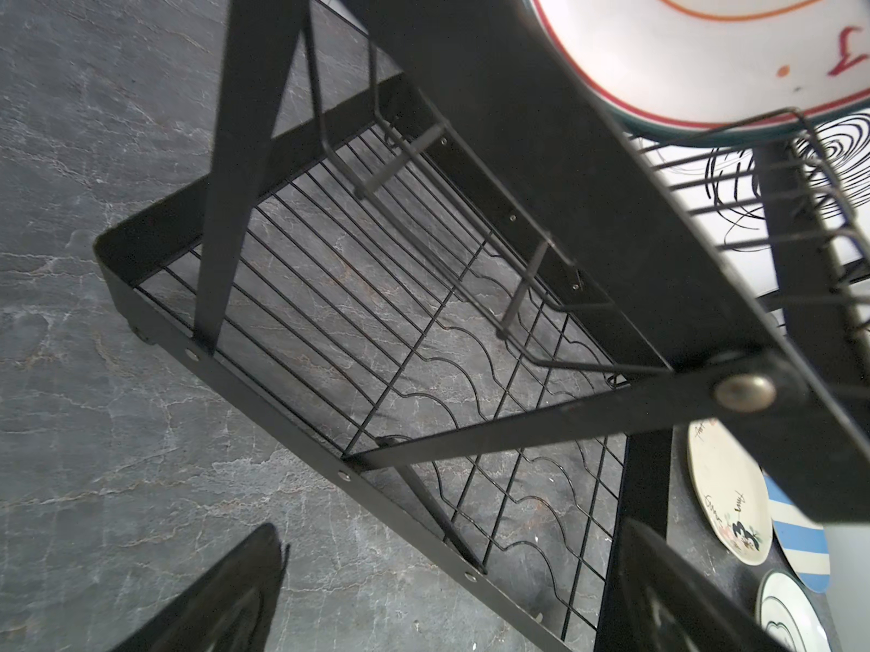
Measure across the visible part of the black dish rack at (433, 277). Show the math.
Physical size: about 15.1 cm
Opposite edges: (227, 37), (850, 520)
Size in the image = sqrt((850 - 227)^2 + (520 - 37)^2) = 788 px
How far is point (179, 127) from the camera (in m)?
0.269
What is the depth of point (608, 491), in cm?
36.7
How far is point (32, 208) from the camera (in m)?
0.208
